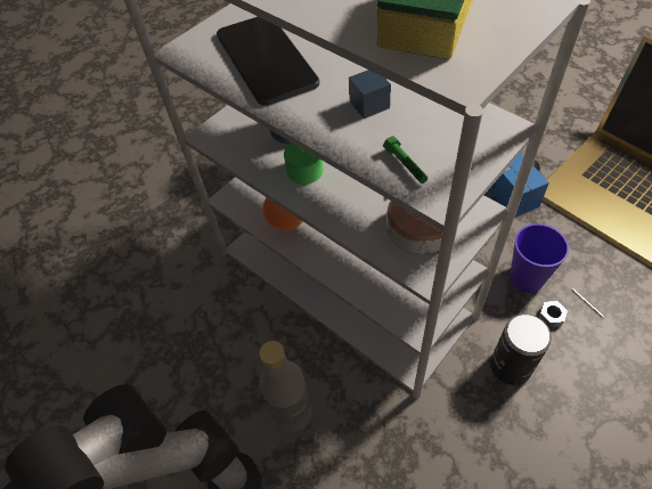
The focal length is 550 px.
Please report the distance between the lens and the phone @ (267, 60). In inches, please. No need to be exact. Answer: Its depth is about 26in.
Please report the distance between the lens and the bolt @ (412, 166). In inches, please. No need to be exact. Answer: Its depth is about 21in.
Please report the distance between the lens and the nut @ (555, 309). In inches, please. No need to be exact. Answer: Its depth is about 36in.
